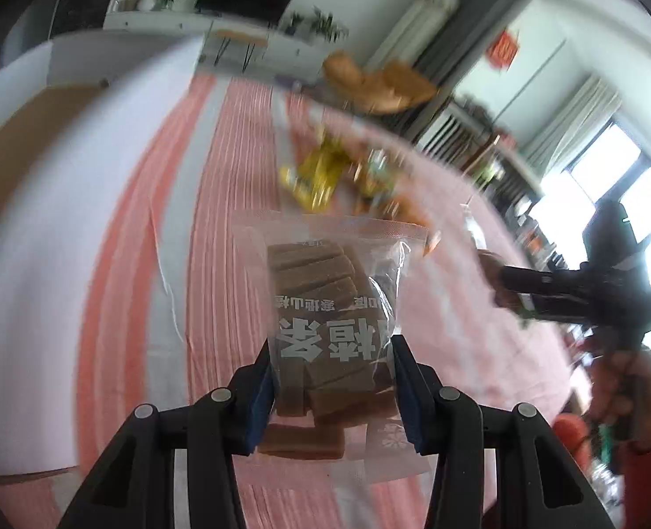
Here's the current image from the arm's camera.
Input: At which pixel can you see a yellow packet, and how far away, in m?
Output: column 317, row 176, 0.295 m
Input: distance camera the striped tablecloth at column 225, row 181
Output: About 0.254 m from the camera.
